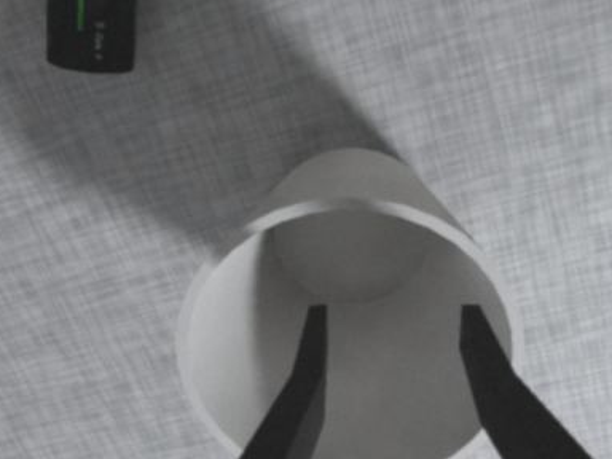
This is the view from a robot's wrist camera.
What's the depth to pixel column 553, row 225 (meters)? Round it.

about 0.25 m

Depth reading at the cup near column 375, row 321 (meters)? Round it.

about 0.25 m

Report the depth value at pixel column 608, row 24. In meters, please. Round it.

about 0.22 m

